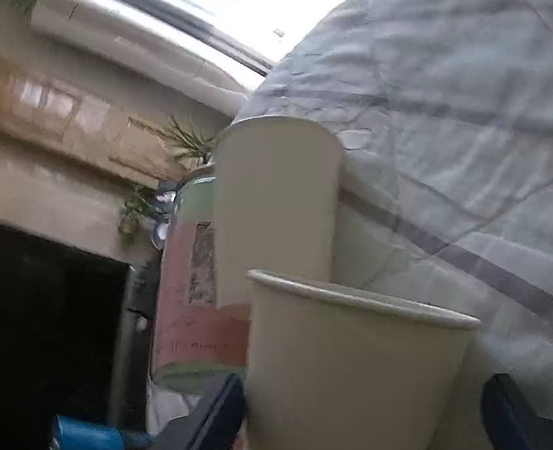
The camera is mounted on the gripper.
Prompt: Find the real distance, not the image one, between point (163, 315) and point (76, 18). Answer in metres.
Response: About 2.589 m.

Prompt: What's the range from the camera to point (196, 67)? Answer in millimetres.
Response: Estimated at 2466 mm.

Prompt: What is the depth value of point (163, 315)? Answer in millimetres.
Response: The camera is 211 mm from point (163, 315).

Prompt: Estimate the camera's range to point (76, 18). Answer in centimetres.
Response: That's 206.9 cm.

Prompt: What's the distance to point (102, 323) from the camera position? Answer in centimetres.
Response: Roughly 169.9 cm.

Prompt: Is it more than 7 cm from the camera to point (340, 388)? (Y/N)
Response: Y.

